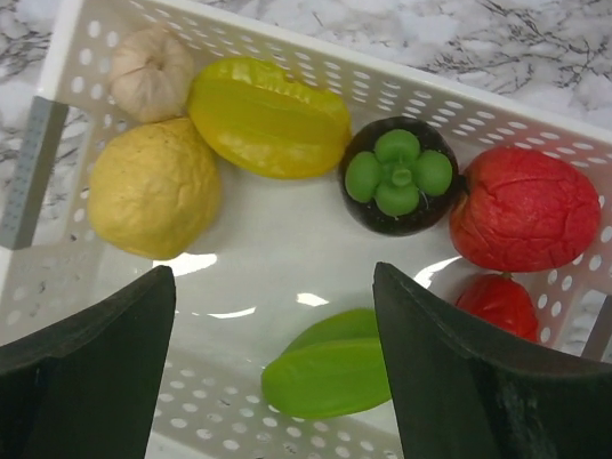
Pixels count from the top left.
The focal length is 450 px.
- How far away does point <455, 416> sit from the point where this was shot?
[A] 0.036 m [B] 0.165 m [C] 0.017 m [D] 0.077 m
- [D] 0.077 m
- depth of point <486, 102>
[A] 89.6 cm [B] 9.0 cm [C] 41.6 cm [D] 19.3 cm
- [D] 19.3 cm
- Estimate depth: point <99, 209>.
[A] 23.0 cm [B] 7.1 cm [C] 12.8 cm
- [A] 23.0 cm
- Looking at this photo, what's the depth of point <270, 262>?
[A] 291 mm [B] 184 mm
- [A] 291 mm
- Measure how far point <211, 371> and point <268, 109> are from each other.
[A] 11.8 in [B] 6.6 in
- [B] 6.6 in
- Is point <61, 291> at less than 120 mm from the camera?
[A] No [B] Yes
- [A] No
